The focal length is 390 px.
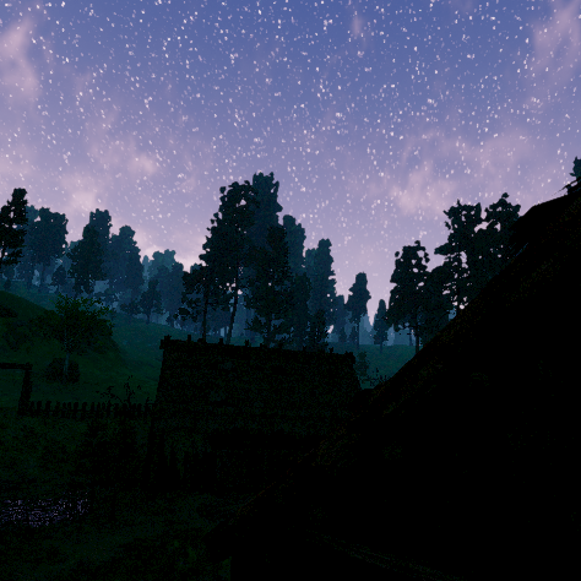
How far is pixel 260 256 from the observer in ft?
262

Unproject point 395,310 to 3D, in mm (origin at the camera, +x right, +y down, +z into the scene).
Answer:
(19533, 3778, 72428)

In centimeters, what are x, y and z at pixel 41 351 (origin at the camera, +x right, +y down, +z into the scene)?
(-3443, 844, 5393)

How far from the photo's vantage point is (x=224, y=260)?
74551 mm

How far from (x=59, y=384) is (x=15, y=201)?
3496 cm

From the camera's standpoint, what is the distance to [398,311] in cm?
7249

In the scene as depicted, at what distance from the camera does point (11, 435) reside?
24.6m

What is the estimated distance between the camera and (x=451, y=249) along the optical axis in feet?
229

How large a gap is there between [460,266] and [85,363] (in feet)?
211

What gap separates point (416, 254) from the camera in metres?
74.8

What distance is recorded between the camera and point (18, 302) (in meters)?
57.4

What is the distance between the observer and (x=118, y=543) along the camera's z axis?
39.6ft

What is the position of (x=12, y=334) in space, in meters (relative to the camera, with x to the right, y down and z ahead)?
(-37.52, 5.93, 52.82)

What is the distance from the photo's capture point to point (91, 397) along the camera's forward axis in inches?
1600

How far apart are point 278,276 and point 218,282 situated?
11.8 metres
